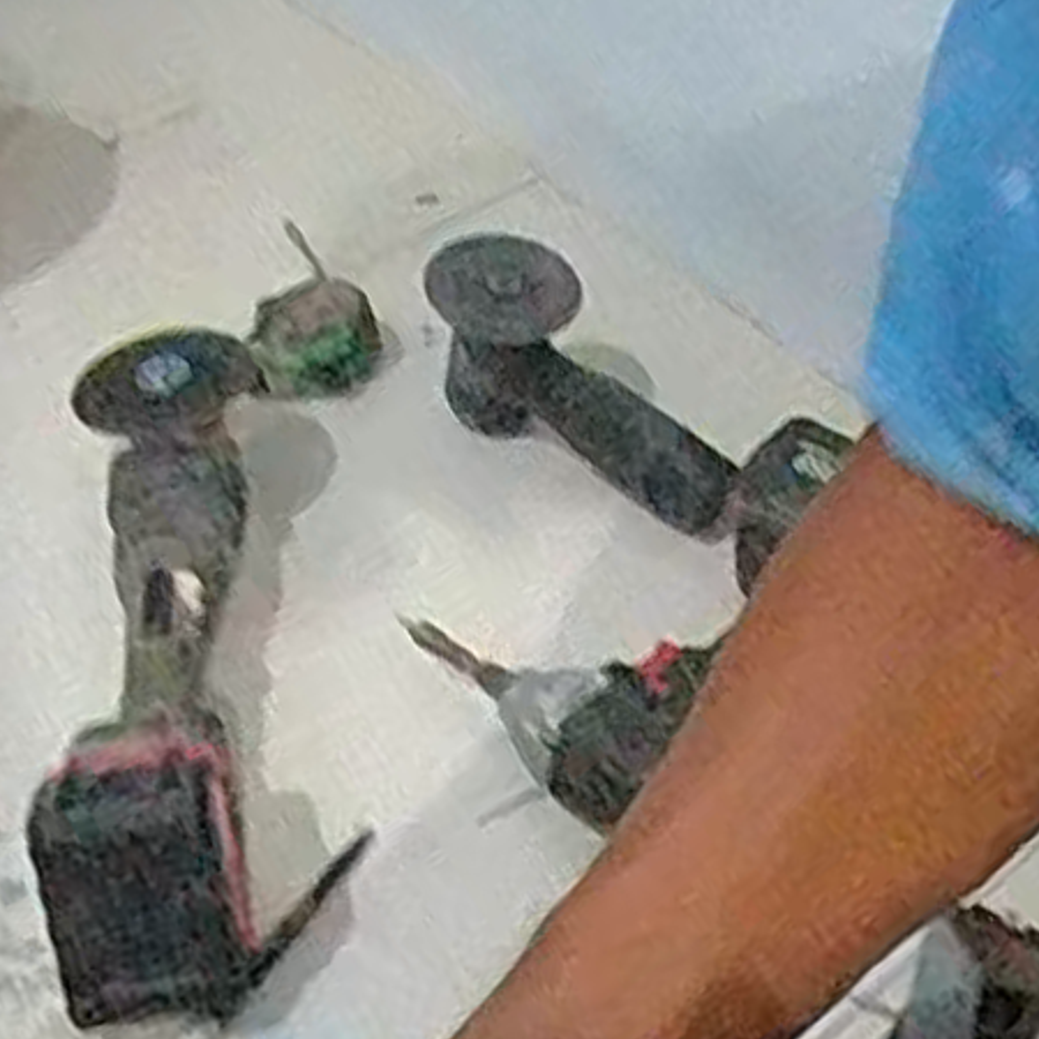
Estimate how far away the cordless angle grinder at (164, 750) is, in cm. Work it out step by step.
Opposite edges: (89, 365), (235, 1016)
Actual span: about 34.2 cm
Span in pixels = sqrt((235 - 89)^2 + (1016 - 365)^2) = 667 px
Focal length: about 1560 px
Depth = focal length * actual span / span in pixels = 1560 * 34.2 / 667 = 80.0 cm
